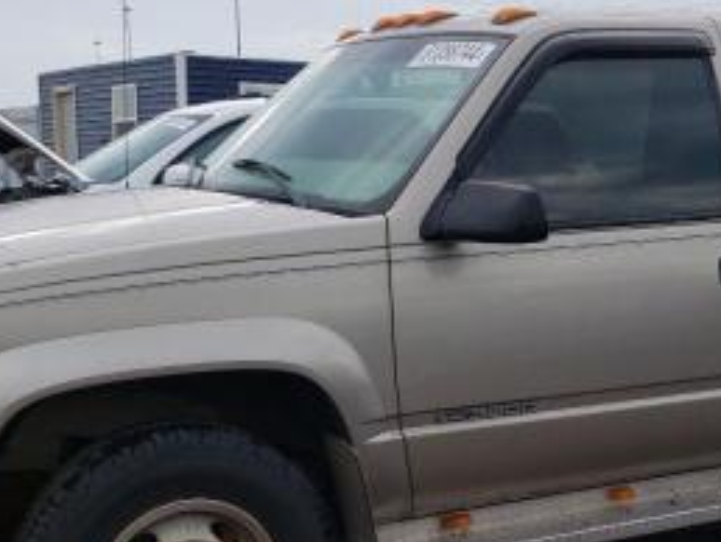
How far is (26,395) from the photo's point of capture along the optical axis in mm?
3957

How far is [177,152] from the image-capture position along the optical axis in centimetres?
933

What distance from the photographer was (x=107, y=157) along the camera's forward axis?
35.6 feet

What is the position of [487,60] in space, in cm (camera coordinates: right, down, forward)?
(39, -63, 474)

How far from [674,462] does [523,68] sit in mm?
1326

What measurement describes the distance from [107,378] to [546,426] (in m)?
1.31

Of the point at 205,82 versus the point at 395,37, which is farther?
the point at 205,82

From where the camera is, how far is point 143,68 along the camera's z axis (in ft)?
92.5

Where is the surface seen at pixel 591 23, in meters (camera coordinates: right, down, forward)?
(0.72, -0.77, 4.88)

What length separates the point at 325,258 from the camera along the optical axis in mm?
4298

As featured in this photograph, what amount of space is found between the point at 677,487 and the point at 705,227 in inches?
32.9

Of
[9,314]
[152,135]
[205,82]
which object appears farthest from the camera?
[205,82]

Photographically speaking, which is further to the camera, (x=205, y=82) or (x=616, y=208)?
(x=205, y=82)

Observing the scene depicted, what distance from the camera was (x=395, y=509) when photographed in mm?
4490

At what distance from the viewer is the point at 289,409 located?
4525 millimetres

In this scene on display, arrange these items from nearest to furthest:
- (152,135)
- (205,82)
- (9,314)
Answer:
(9,314) < (152,135) < (205,82)

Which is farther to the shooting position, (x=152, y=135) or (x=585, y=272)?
(x=152, y=135)

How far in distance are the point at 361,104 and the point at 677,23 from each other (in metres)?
1.05

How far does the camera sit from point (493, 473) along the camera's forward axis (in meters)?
4.56

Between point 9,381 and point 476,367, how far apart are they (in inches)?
50.5

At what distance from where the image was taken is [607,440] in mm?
4694

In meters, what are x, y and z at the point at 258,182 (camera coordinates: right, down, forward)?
(-0.31, -0.27, 4.96)

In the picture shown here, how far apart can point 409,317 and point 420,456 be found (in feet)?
1.34
